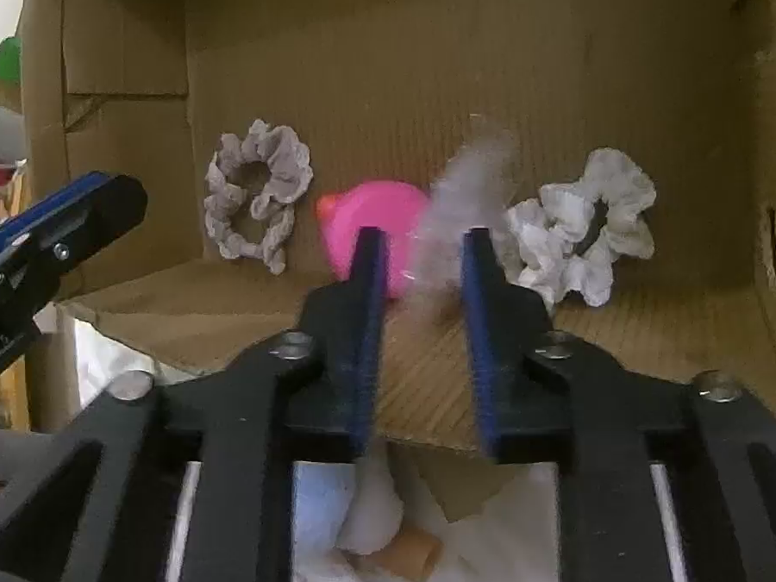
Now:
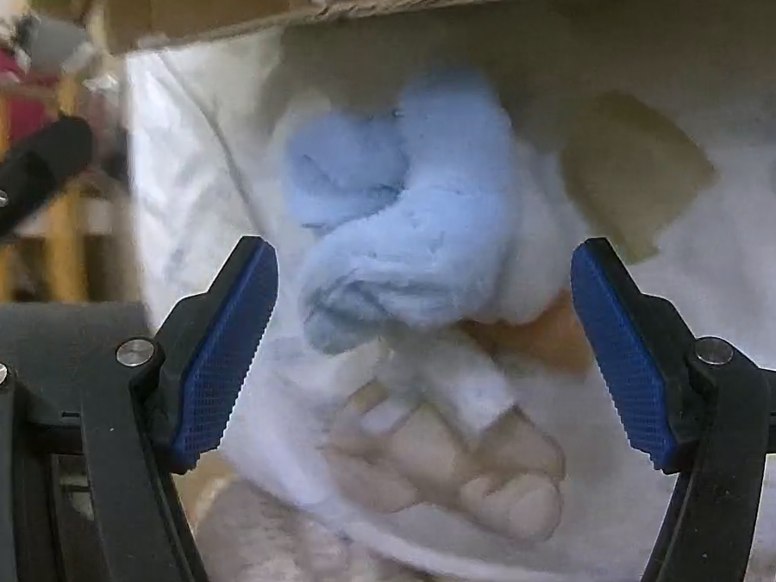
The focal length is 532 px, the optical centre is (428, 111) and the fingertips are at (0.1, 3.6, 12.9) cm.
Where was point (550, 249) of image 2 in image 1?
[382, 515]
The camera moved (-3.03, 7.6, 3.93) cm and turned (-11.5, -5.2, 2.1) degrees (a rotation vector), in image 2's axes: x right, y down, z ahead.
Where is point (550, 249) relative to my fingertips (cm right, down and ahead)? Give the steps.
Same point in image 1: (382, 515)
Lens distortion: too large to triangulate
Depth by eye: about 14.3 cm
Right of the camera: about 3.4 cm
Down from the camera: about 3.9 cm
Offset = (right, down, depth) - fingertips = (3.4, 3.9, 14.3) - (0.1, 3.6, 12.9) = (3.3, 0.3, 1.4) cm
Between the fingers? maybe
